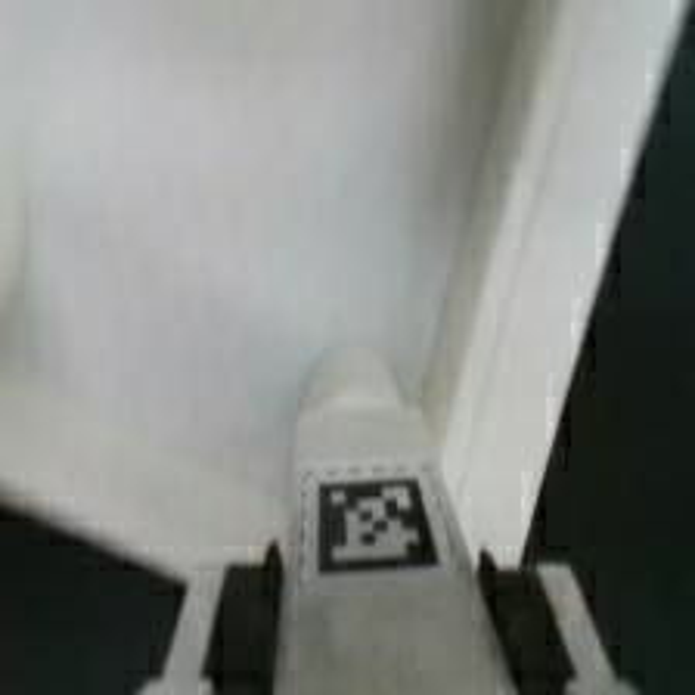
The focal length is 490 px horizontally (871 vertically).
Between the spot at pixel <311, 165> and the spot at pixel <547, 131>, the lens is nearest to the spot at pixel <547, 131>.
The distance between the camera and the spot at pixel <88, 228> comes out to 14.0cm.
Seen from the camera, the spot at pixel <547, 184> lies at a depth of 11.9cm.
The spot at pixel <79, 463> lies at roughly 12.8cm from the camera.
